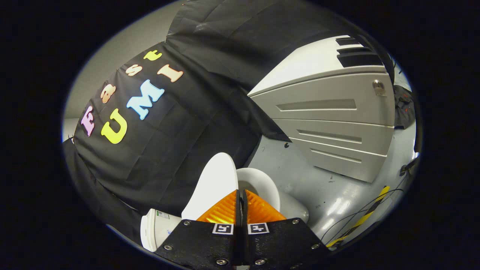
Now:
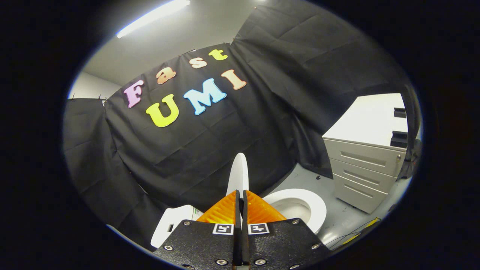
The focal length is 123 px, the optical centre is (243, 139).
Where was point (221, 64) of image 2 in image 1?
[156, 63]
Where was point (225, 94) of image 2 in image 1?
[162, 90]
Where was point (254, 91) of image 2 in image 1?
[193, 77]
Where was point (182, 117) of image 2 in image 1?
[131, 126]
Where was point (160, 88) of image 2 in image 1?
[106, 107]
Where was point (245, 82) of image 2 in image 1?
[182, 72]
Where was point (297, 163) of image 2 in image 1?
[261, 135]
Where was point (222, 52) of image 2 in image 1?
[156, 52]
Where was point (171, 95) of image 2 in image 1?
[116, 109]
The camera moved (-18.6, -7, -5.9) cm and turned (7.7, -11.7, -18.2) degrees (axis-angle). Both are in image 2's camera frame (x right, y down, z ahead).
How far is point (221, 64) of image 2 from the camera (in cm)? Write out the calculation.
Same point in image 1: (156, 63)
Lens distortion: too large to triangulate
Depth by eye ≈ 117.0 cm
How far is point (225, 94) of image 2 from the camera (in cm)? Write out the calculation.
Same point in image 1: (162, 90)
Lens distortion: too large to triangulate
Depth by eye ≈ 114.5 cm
